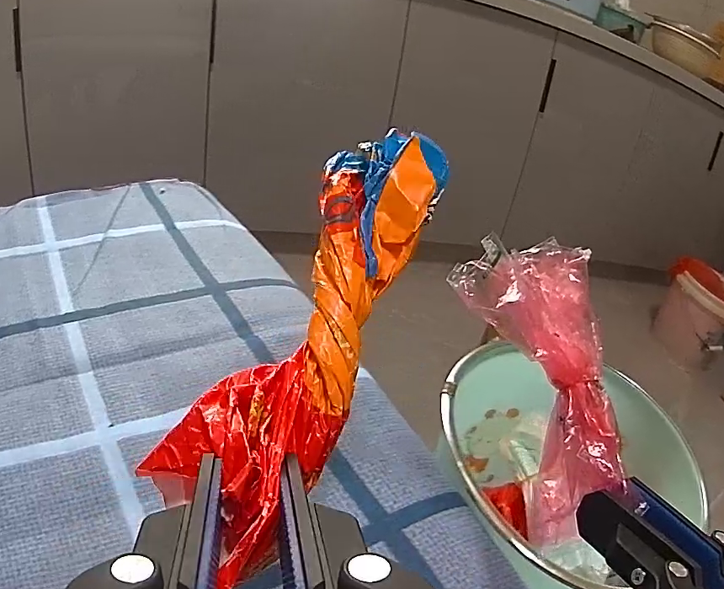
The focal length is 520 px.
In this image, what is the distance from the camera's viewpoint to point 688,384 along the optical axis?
4.302ft

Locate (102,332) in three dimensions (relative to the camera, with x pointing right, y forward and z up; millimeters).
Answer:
(-163, 299, -22)

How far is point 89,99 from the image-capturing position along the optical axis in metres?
0.973

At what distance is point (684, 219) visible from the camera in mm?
1600

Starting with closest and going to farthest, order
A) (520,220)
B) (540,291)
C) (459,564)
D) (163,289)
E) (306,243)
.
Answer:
(540,291) < (459,564) < (163,289) < (306,243) < (520,220)

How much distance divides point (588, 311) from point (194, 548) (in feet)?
0.549

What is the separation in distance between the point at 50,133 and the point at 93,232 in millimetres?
818

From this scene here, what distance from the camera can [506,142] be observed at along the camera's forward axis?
4.246ft

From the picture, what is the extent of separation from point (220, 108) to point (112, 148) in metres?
0.264

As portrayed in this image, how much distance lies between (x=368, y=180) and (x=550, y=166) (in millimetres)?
1354

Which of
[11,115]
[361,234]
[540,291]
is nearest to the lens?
[361,234]

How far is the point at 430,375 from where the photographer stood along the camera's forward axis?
1116 millimetres

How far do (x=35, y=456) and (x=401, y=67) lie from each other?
1.117 meters

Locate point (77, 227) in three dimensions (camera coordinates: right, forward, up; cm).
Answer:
(-23.9, 39.3, 6.2)

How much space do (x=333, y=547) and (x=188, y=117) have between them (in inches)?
44.91

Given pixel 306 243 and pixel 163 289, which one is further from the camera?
pixel 306 243

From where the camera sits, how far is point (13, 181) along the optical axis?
1016mm

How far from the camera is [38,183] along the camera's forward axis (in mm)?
1041

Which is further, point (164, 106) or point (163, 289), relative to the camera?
point (164, 106)

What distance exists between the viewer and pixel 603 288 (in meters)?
1.627

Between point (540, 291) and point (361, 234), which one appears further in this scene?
point (540, 291)

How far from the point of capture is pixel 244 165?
1.172m

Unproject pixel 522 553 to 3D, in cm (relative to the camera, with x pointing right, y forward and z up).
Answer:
(8.9, 23.6, -12.8)
